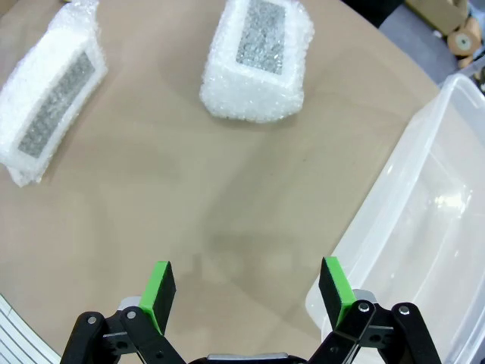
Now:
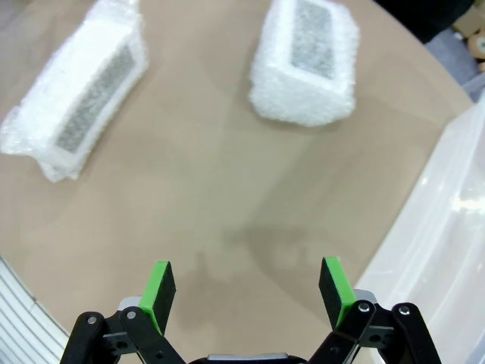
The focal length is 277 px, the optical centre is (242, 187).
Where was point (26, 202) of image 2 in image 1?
out of view
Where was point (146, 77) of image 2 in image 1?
[106, 83]
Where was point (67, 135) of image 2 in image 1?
[29, 140]
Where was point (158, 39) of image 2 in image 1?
[117, 45]
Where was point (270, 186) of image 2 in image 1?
[224, 183]
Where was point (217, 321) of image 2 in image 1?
[177, 319]
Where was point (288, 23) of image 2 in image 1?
[237, 22]
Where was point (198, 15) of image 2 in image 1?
[156, 20]
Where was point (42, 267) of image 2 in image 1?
[13, 269]
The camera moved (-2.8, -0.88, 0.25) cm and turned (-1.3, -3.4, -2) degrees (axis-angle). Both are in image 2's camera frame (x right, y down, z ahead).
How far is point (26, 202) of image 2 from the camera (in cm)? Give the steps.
Same point in image 1: out of view, so can't triangulate
Estimated depth: about 23.7 cm
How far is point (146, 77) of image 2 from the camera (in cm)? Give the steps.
Same point in image 1: (106, 83)
Lens distortion: too large to triangulate
Estimated depth: about 26.7 cm
